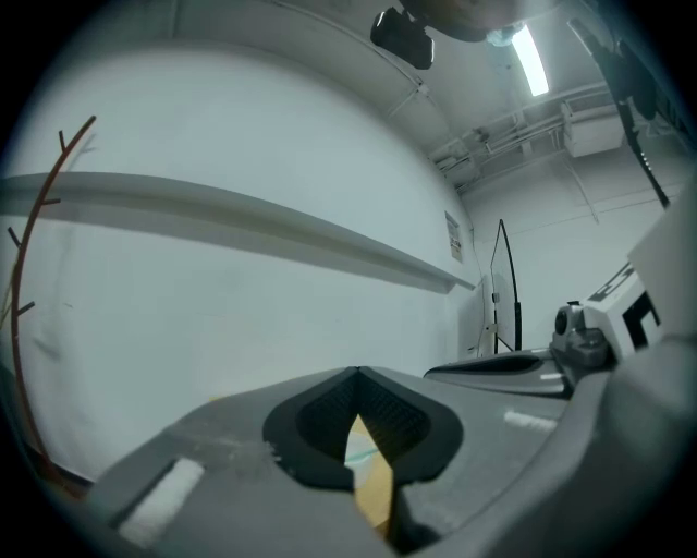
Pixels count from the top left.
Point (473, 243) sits 72.1in from the camera.
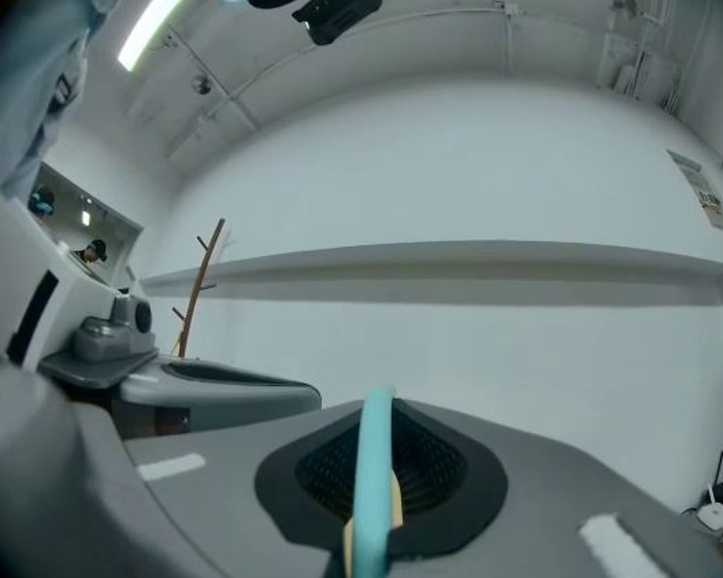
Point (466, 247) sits 22.7in from the camera.
